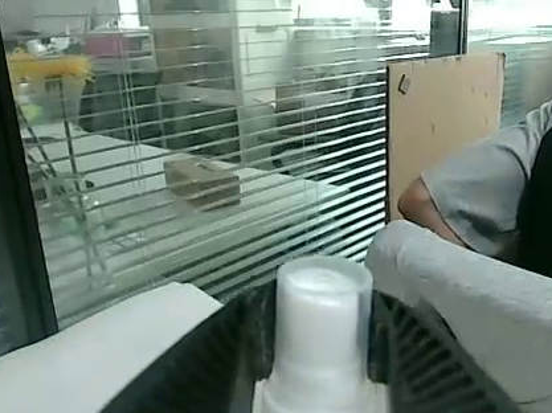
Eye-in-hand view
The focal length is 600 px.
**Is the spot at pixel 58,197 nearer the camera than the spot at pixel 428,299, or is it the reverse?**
the spot at pixel 428,299

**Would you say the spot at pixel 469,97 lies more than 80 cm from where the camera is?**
yes

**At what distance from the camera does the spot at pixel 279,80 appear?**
93.4 cm

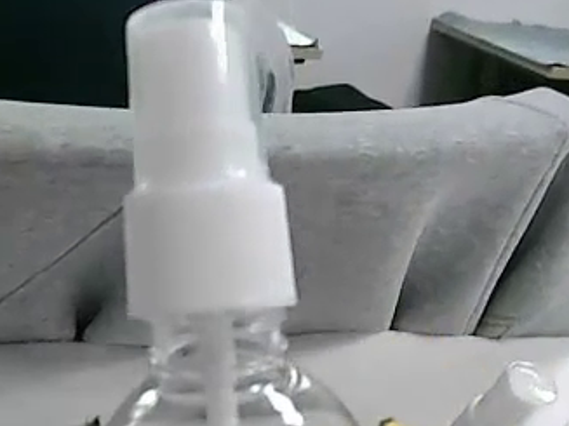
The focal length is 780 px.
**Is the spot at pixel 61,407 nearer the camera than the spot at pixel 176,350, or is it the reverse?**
the spot at pixel 176,350

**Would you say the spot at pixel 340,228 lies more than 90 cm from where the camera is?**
no

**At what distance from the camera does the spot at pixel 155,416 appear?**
10.6 cm

